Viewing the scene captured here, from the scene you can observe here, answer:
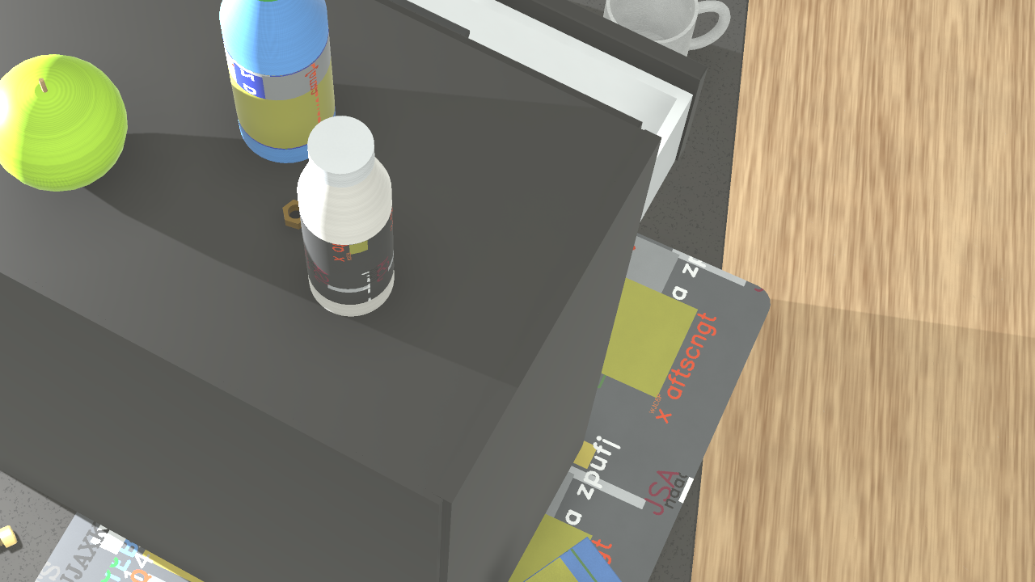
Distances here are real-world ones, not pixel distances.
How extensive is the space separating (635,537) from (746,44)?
1.112m

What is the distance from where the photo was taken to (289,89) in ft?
2.875

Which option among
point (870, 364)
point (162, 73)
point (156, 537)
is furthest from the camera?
point (870, 364)

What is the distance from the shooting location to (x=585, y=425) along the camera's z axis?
135.9 cm

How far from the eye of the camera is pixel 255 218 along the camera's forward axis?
36.60 inches

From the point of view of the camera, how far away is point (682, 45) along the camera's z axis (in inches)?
58.81

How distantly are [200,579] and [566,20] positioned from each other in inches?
20.92

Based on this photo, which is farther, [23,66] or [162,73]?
[162,73]

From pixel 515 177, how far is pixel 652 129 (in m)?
0.278

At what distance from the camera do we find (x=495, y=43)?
47.72 inches

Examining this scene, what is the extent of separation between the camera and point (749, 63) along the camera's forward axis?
2.338m

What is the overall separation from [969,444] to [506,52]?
112.6cm

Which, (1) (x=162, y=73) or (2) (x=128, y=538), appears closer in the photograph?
(1) (x=162, y=73)

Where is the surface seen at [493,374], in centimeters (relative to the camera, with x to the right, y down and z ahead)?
(-1.2, 4.3, 90.0)

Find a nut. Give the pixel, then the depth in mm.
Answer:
(287,212), 924 mm

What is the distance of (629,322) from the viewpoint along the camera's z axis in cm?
147.2

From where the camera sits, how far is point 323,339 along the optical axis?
90.3cm

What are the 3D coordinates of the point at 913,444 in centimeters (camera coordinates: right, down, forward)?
(48.0, 18.7, 212.4)
